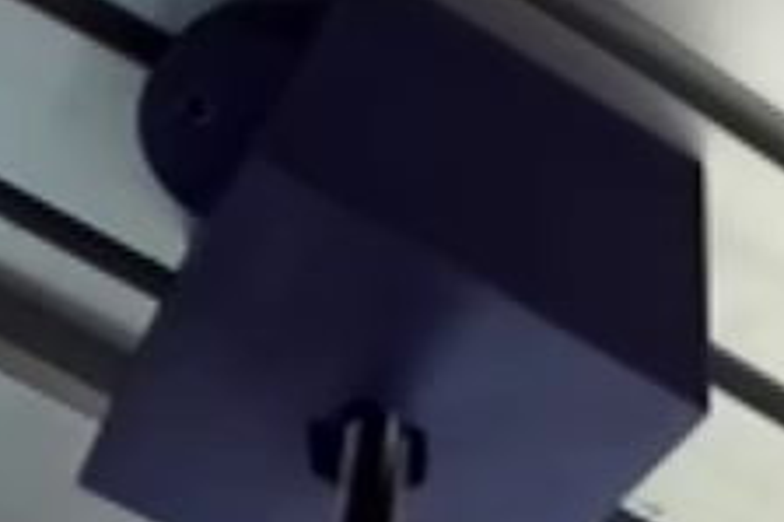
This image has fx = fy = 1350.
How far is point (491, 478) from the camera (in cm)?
20.5
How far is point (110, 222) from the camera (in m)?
0.259
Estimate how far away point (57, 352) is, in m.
0.280
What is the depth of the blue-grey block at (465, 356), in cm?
19.5
